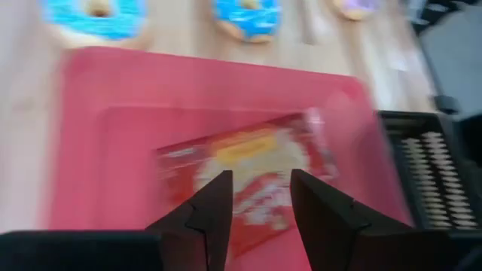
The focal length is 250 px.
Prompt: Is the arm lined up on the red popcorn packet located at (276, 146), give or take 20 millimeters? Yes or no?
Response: no

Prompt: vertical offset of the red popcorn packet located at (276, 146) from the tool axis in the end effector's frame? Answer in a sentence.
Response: The up/down offset of the red popcorn packet located at (276, 146) from the tool axis, in the gripper's frame, is 3.4 centimeters down.

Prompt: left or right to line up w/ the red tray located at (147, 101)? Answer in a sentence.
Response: With respect to the fingers, the red tray located at (147, 101) is located on the left.

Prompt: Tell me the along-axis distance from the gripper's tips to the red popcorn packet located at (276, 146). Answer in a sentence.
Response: For the fingertips to be even with the red popcorn packet located at (276, 146), the arm must advance 12.6 centimeters.

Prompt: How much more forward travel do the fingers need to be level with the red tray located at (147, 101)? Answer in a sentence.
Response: The red tray located at (147, 101) lies ahead of the gripper tips, along the gripper axis, by 12.1 centimeters.

